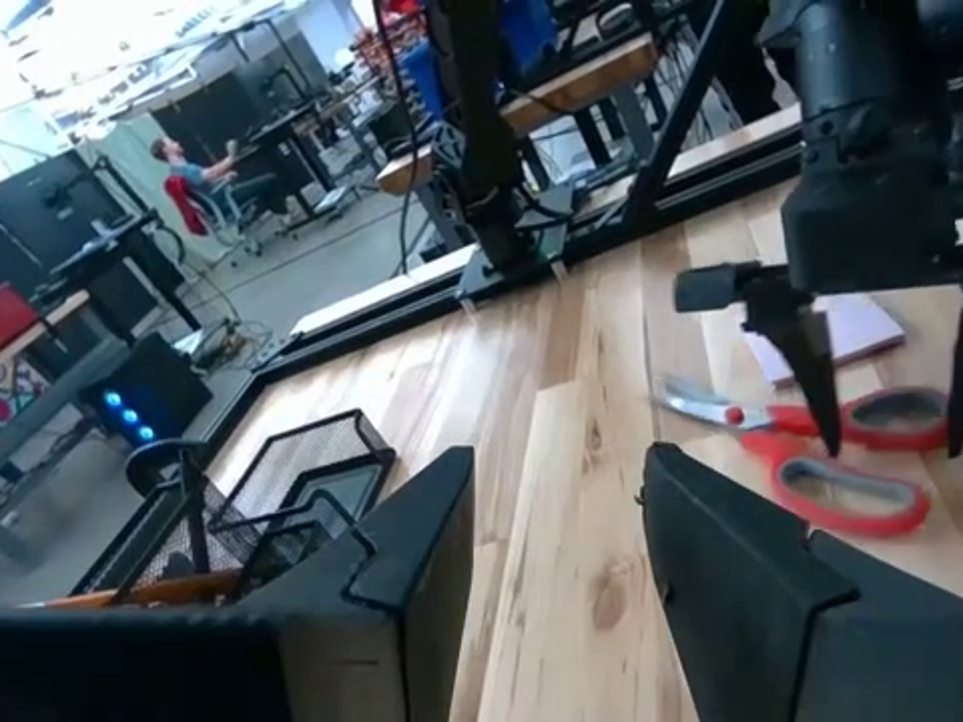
1. gap between jaw tips and the red-handled scissors at [807, 432]? Answer in centimeters. Tell me briefly.
Something like 28.8 centimeters.
